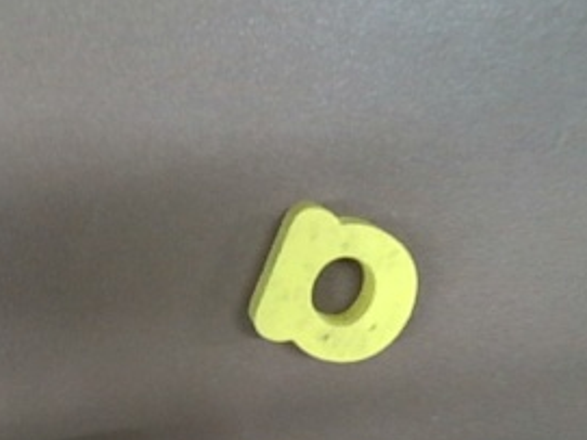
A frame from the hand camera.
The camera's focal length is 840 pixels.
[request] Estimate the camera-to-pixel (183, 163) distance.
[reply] 143 mm
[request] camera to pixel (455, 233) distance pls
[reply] 152 mm
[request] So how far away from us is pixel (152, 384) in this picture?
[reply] 150 mm
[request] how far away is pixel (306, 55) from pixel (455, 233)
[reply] 40 mm
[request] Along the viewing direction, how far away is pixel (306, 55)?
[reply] 143 mm
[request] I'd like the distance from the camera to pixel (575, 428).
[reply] 161 mm
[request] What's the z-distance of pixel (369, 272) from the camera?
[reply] 146 mm
